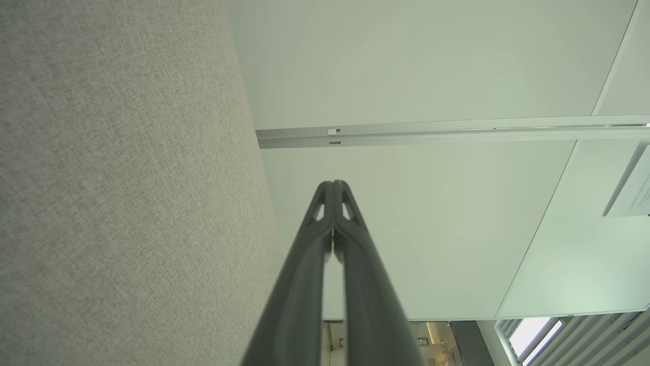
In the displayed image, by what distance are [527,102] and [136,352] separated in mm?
895

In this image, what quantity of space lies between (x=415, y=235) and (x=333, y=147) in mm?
466

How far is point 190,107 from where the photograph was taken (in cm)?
22.9

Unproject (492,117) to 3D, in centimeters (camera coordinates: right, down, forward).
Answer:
(46.6, -15.6, 68.0)

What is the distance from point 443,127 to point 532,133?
0.839 ft

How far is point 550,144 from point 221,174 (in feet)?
2.911

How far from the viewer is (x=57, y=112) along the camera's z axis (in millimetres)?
119

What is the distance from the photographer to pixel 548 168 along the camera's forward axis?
739 mm

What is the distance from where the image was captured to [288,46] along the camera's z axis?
2.029 feet

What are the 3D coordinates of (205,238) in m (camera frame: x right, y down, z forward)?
(-0.119, 0.065, 0.247)

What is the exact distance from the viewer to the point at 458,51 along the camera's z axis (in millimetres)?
602

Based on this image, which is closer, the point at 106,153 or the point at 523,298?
the point at 106,153

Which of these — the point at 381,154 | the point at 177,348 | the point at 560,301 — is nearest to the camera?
the point at 177,348

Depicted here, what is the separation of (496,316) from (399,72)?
1.216 m

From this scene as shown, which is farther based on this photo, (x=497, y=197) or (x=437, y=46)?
(x=497, y=197)

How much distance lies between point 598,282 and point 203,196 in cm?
152.8

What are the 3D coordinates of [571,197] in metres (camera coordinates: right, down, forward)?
(0.816, 0.079, 0.786)

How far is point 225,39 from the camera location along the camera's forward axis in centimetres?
30.4

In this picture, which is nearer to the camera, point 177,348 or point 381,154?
point 177,348

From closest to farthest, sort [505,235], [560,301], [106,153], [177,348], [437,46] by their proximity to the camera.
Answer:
[106,153], [177,348], [437,46], [505,235], [560,301]

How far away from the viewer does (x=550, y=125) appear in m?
0.678

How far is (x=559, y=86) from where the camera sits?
2.055 ft

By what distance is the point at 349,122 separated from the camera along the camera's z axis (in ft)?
2.343
